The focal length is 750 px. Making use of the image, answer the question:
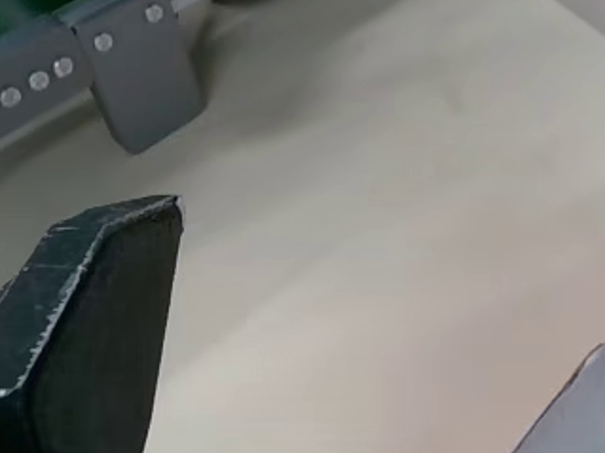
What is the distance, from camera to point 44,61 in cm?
27.2

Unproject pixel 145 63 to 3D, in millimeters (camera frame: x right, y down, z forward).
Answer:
(-62, -65, 299)

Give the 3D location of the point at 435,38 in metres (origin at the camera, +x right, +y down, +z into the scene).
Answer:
(0.062, -0.088, 0.345)

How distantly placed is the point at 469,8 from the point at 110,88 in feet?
0.57

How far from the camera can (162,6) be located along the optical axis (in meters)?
0.29

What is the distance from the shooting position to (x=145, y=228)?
0.09 metres

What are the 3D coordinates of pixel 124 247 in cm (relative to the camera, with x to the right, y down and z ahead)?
(-1.8, 0.2, 8.1)

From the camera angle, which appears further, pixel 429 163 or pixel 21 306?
pixel 429 163

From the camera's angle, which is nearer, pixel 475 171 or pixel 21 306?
pixel 21 306

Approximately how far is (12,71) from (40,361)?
0.745 ft

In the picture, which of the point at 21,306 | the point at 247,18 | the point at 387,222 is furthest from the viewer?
the point at 247,18

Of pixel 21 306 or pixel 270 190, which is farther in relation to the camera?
pixel 270 190

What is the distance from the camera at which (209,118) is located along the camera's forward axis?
32.9cm

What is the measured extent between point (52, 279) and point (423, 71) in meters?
0.28

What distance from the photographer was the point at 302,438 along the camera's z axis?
0.23 metres

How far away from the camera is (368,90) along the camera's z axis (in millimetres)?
328

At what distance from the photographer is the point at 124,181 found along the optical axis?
1.023 feet

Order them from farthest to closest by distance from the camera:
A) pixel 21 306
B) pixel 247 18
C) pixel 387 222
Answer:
pixel 247 18 → pixel 387 222 → pixel 21 306

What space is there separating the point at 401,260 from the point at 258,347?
0.190ft

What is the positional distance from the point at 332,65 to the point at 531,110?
9.3 cm

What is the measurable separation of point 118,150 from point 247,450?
0.494 ft

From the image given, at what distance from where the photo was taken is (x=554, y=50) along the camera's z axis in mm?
328

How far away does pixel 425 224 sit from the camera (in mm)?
274
